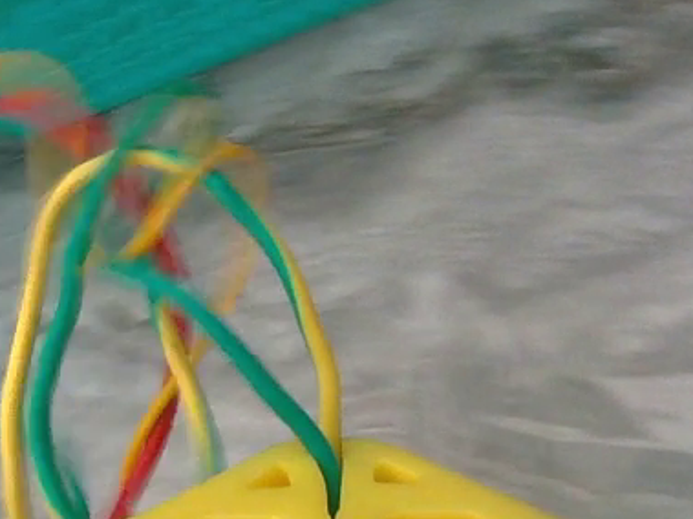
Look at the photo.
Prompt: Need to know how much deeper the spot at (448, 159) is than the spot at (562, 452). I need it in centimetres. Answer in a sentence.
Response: It's 3.4 cm farther away.

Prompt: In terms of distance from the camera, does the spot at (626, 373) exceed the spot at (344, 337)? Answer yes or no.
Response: no

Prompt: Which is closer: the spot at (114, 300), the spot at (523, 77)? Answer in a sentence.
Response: That would be the spot at (523, 77).

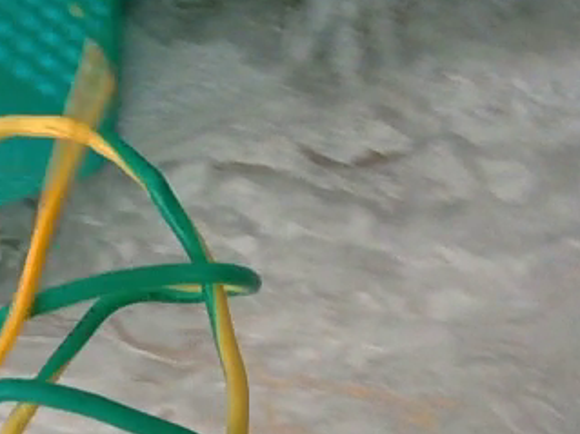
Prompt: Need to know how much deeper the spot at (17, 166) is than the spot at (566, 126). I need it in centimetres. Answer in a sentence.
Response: It's 7.1 cm farther away.

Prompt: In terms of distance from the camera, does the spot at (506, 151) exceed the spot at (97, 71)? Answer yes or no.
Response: no

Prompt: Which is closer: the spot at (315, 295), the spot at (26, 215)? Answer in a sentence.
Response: That would be the spot at (315, 295).

